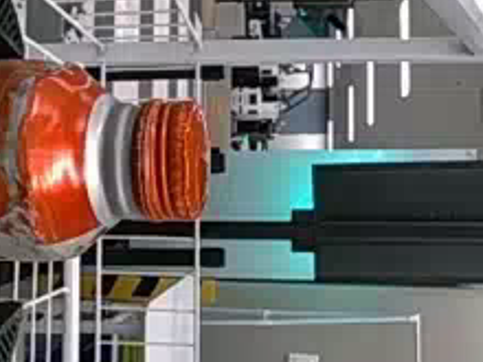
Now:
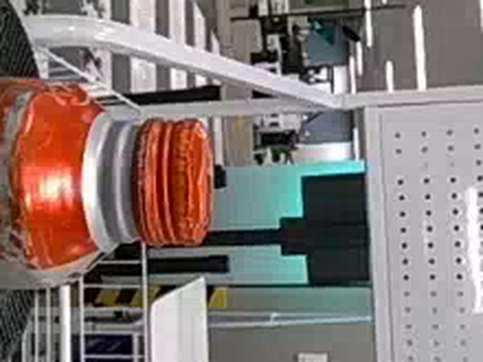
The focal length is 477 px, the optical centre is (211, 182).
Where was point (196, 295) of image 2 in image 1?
[190, 291]
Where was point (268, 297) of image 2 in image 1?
[263, 293]
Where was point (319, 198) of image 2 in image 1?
[332, 189]
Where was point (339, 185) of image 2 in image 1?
[359, 175]
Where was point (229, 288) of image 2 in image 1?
[218, 281]
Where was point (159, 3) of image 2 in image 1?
out of view
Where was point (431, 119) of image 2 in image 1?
out of view
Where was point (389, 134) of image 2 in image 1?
out of view
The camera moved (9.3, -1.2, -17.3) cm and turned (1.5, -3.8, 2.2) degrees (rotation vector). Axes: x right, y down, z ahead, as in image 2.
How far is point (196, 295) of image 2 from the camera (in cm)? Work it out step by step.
In image 1: (190, 291)
Lens distortion: small
Without the rotation = (190, 291) rotated by (-1.5, 3.8, -2.2) degrees = (226, 304)
Shift in x = 226 - 196 = 30 px
Pixels from centre = 226 - 211 = 15 px
Depth = (focal length × move right - pixels from centre × move ahead) / shift = (477 × 9.3 - 15 × (-17.3)) / 30 = (4436.1 - (-259.5)) / 30 = 4695.6 / 30 = 156.5 cm
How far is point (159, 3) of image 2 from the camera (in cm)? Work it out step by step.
In image 1: out of view, so can't triangulate
Depth ≈ 376.1 cm
